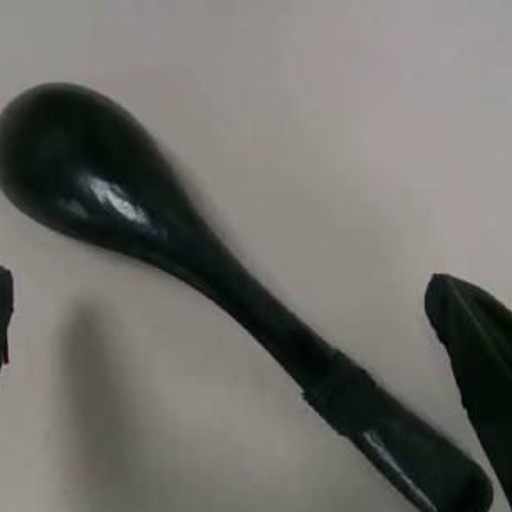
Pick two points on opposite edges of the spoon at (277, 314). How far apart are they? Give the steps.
Actual size ≈ 15.7 cm
Edges: (5, 109), (480, 467)
Size in the image = √((480 - 5)² + (467 - 109)²) = 595 px
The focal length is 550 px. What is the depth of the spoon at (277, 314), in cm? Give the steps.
Depth = focal length × actual size / size in the image = 550 × 15.7 / 595 = 14.5 cm
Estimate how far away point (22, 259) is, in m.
0.150
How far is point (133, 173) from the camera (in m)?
0.138
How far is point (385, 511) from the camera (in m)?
0.145
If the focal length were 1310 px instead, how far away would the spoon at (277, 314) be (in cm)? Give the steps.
Depth = focal length × actual size / size in the image = 1310 × 15.7 / 595 = 34.6 cm
